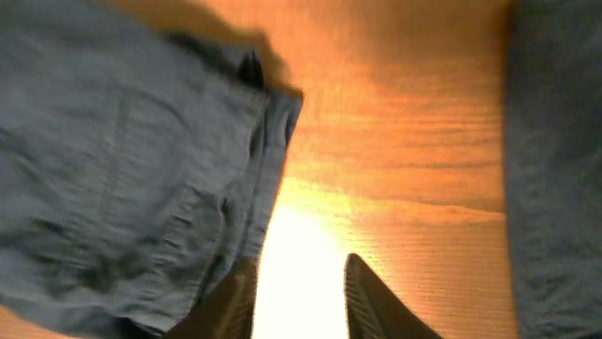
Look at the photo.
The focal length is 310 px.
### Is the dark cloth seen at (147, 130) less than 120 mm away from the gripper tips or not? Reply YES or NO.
NO

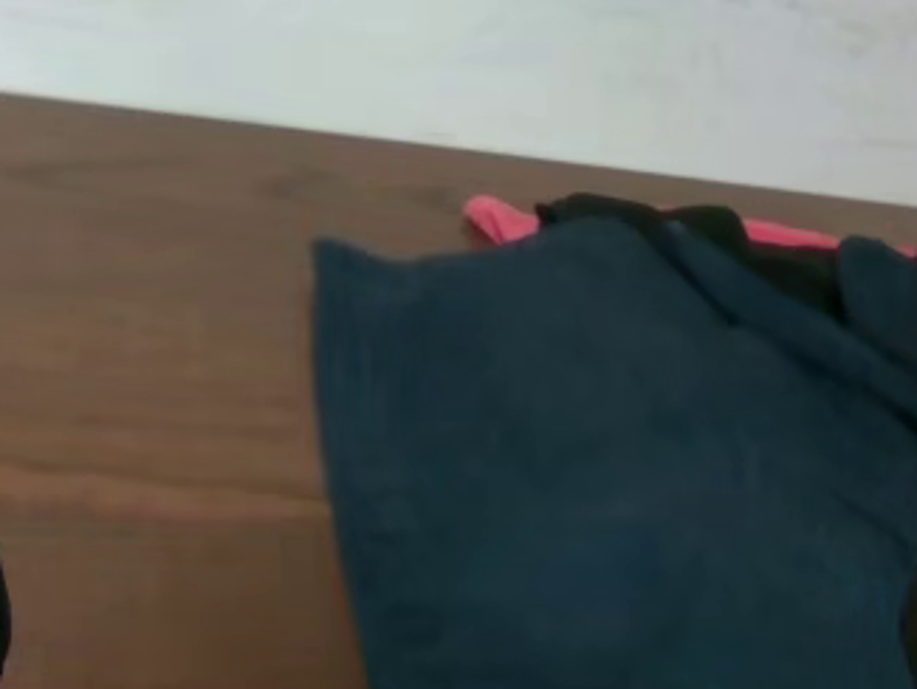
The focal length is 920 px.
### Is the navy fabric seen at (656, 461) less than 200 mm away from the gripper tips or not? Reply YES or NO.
NO

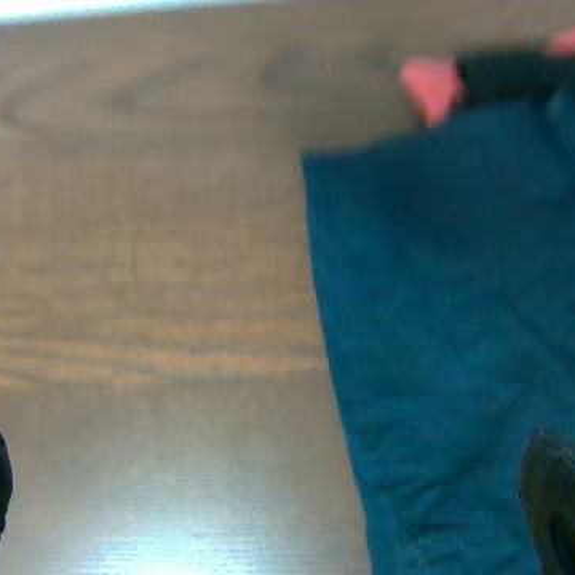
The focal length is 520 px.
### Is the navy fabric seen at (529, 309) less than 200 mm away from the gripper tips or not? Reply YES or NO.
NO

